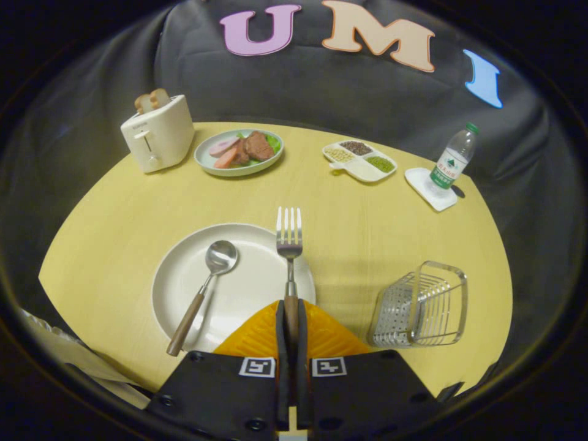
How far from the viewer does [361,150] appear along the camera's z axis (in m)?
0.489

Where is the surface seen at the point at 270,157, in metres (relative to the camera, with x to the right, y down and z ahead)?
(-0.052, -0.158, 0.420)

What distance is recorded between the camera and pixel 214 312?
0.218 metres

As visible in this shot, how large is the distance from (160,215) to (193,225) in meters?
0.085

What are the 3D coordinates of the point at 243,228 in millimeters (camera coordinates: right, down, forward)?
(-72, 12, 281)

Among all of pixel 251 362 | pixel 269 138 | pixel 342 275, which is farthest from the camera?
pixel 269 138

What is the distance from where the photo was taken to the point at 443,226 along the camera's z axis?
34.8cm

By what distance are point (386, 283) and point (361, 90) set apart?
25.32 inches

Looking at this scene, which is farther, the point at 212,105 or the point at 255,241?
the point at 212,105

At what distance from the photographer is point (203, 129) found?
1.908 ft

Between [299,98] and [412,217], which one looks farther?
[299,98]

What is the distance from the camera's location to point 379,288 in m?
0.260

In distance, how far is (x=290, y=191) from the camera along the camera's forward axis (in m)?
0.383

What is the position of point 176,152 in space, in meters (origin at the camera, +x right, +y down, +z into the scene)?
(-0.277, -0.189, 0.393)

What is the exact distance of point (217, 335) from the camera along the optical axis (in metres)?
0.198

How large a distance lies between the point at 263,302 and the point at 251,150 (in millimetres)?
353

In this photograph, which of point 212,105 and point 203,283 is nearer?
point 203,283

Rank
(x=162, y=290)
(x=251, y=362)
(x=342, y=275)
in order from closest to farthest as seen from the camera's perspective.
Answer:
(x=251, y=362) < (x=162, y=290) < (x=342, y=275)

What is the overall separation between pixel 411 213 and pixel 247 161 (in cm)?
36.8

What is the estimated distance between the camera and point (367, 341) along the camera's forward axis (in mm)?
202

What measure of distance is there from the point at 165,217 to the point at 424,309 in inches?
18.36

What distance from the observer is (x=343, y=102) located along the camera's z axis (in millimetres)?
555

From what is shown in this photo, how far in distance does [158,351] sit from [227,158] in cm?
41.7
